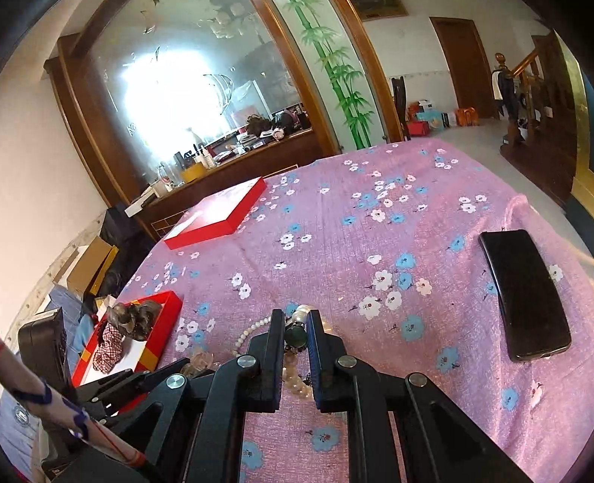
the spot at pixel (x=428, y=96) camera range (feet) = 9.4
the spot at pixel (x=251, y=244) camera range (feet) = 1.3
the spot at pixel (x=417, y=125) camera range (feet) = 9.5
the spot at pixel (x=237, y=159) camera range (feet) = 2.7
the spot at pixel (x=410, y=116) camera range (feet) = 10.2
